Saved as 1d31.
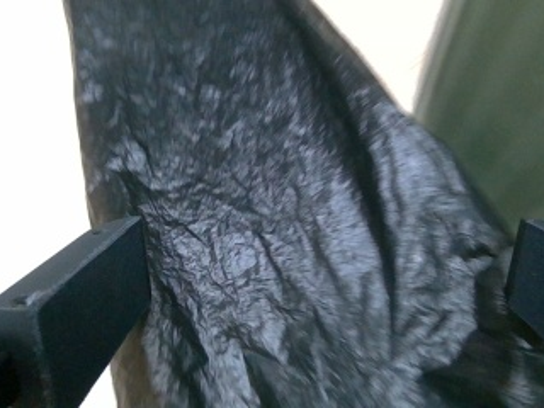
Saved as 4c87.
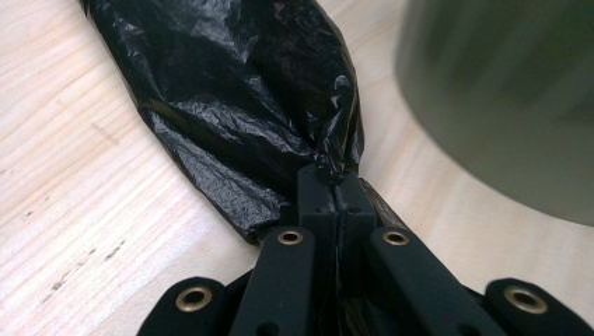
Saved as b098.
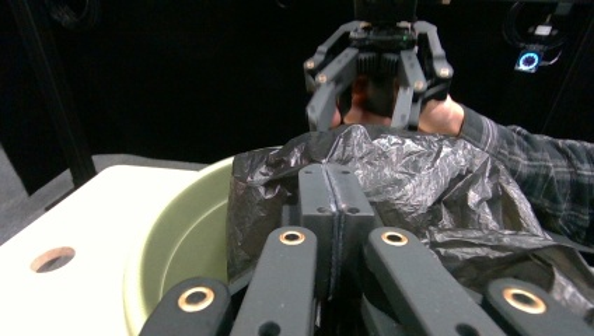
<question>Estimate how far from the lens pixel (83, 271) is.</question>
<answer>Approximately 38.2cm.</answer>
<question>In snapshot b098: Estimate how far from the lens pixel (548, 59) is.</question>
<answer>Approximately 109.1cm.</answer>
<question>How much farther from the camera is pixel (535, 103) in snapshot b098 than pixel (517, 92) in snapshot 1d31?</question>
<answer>106.3cm.</answer>
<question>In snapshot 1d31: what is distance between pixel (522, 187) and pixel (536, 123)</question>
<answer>Approximately 1.8cm.</answer>
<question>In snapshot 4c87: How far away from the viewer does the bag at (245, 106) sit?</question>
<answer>Approximately 11.0cm.</answer>
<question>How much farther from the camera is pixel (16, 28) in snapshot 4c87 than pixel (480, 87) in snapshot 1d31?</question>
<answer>7.1cm.</answer>
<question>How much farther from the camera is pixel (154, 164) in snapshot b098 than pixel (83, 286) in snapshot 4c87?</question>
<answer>147.8cm.</answer>
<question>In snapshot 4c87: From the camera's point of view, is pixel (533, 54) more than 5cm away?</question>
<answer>Yes.</answer>
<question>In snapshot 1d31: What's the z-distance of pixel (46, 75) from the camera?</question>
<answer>Approximately 18.6cm.</answer>
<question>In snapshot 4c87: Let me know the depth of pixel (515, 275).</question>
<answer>Approximately 11.2cm.</answer>
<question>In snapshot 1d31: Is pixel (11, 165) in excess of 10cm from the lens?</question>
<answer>Yes.</answer>
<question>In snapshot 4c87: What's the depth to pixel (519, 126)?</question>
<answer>Approximately 10.1cm.</answer>
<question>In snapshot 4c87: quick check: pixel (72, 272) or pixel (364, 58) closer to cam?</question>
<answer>Pixel (72, 272).</answer>
